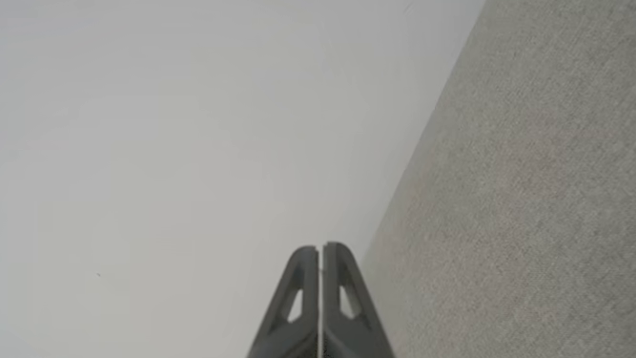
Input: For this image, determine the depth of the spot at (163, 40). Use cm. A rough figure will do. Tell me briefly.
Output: Estimated at 54 centimeters.
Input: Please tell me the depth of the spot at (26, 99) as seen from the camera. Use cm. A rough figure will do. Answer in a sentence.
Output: The camera is 56 centimeters from the spot at (26, 99).
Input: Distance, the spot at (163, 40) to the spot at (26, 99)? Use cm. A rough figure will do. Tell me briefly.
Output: About 18 centimeters.
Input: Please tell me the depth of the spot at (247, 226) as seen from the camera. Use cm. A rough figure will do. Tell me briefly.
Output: Depth: 67 centimeters.
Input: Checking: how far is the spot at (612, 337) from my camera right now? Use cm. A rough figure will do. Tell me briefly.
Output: Estimated at 18 centimeters.
